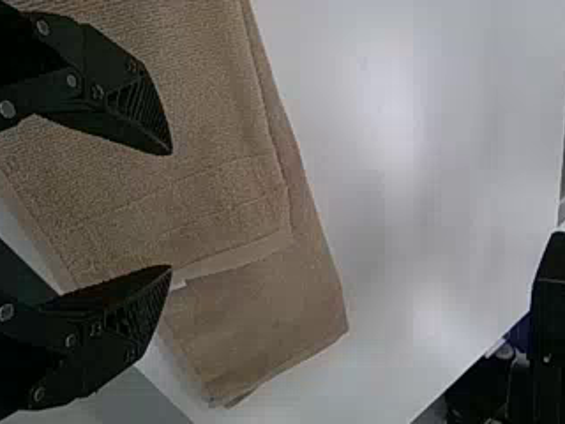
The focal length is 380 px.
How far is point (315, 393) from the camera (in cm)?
45.2
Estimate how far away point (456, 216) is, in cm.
47.2
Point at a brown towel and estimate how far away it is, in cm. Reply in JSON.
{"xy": [253, 317], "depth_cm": 34.6}
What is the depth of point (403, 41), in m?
0.333
